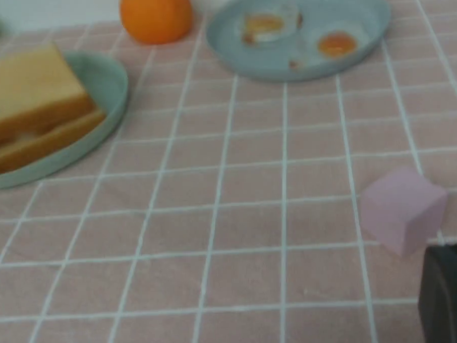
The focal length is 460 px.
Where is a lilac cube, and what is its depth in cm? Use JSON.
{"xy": [401, 209], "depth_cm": 25.5}
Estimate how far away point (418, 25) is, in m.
0.473
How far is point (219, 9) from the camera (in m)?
0.556
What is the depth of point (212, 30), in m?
0.490
